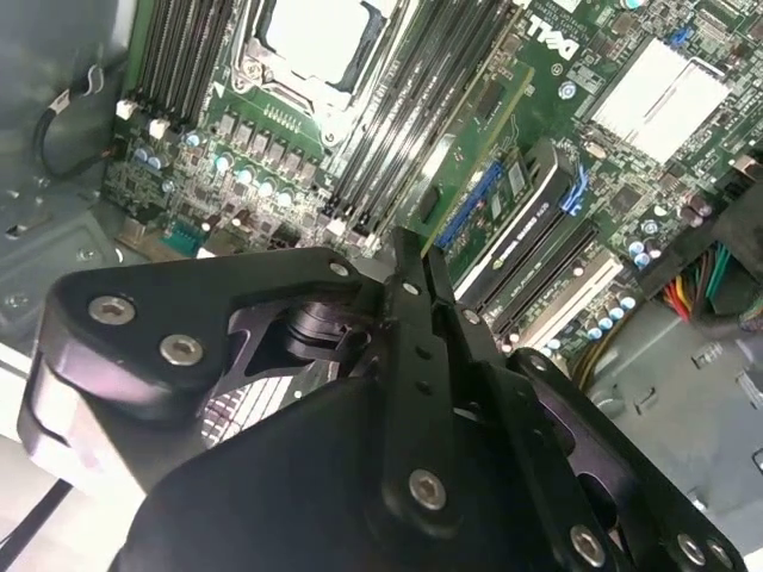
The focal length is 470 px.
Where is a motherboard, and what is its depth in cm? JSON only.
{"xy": [584, 130], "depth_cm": 23.8}
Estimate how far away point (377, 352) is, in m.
0.098
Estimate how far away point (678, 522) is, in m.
0.087
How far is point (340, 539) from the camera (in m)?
0.060
